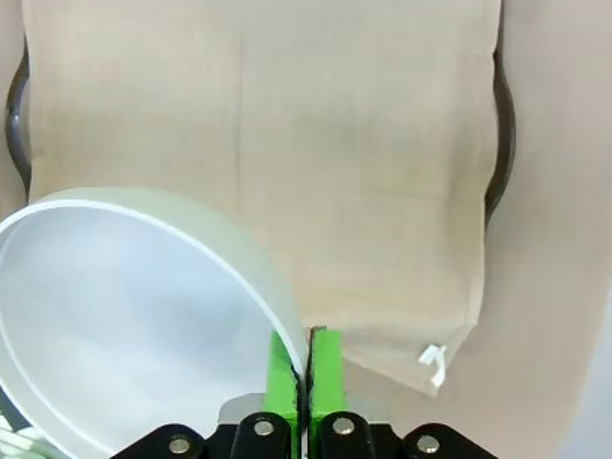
Query: depth of the bowl located at 119,320
Result: about 17.2 cm
Query: Which is the more distant of point 236,432 and point 239,59?
Result: point 239,59
Query: Is the gap between the camera and the mat located at 263,95 smaller than 30 cm?
Result: no
